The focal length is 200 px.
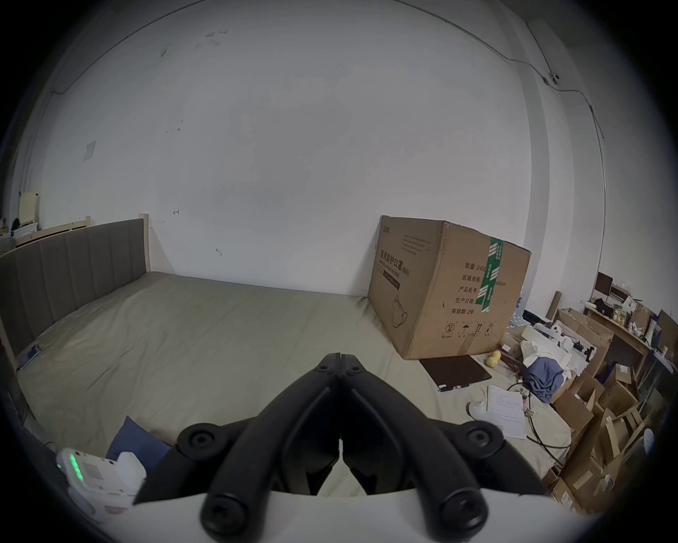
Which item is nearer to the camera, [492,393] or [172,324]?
[492,393]

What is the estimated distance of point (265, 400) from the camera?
1.337 ft

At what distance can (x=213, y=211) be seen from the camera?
0.985 metres

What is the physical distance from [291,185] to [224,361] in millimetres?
900

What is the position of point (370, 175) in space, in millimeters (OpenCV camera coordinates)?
(180, -544, 1044)

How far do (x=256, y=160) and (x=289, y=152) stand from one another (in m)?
0.192

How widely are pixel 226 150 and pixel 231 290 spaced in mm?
800

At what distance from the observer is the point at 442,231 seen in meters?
0.545

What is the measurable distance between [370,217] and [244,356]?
0.940 meters

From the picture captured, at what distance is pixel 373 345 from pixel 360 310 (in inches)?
12.11

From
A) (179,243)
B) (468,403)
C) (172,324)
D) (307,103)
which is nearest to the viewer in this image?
(468,403)

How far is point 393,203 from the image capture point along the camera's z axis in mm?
1104

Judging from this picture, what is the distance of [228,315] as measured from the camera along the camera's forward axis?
738 millimetres

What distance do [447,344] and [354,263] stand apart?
2.266ft

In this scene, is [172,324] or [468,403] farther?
[172,324]

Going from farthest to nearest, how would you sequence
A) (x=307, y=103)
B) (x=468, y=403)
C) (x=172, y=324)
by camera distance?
(x=307, y=103) > (x=172, y=324) > (x=468, y=403)

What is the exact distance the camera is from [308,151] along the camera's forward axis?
96.8 cm

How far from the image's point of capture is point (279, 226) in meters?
1.065

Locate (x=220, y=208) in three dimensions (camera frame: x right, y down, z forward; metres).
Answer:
(-0.676, -0.361, 0.988)

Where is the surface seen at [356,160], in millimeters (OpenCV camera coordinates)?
(97, -622, 1011)

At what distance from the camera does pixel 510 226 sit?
4.026 feet

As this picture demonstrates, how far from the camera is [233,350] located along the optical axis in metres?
0.555

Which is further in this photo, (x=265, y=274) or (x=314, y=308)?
(x=265, y=274)
